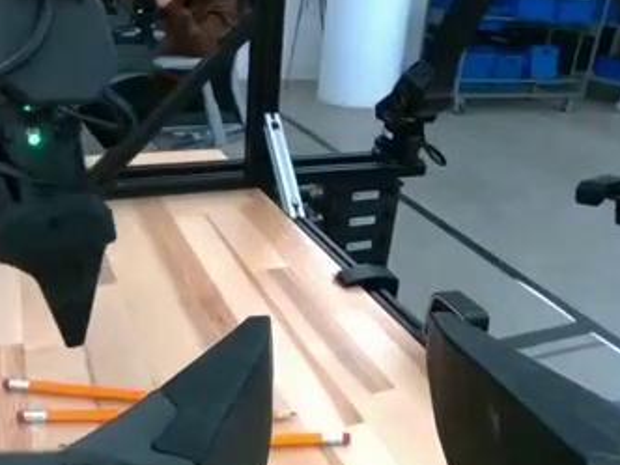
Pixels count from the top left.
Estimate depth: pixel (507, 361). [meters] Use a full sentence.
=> The depth at pixel (507, 361) is 0.09 metres.
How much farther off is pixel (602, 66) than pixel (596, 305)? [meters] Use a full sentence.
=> Measured from the camera, pixel (602, 66) sits behind pixel (596, 305) by 2.79 metres.
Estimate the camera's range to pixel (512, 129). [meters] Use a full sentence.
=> The z-distance from the camera to pixel (512, 129) is 4.69 metres.
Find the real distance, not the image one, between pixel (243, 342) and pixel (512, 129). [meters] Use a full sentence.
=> From pixel (243, 342) to pixel (512, 129) it is 4.92 metres.
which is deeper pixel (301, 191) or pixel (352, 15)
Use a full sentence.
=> Of pixel (301, 191) and pixel (352, 15), the more remote from the camera is pixel (352, 15).
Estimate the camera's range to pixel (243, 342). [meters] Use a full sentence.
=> In camera coordinates, pixel (243, 342) has a depth of 0.09 metres.
